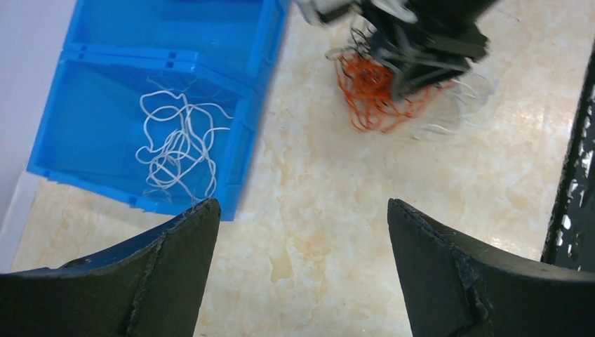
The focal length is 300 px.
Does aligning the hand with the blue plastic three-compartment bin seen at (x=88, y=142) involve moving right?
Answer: No
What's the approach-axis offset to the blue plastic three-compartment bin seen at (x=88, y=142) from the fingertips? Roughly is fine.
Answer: 20 centimeters
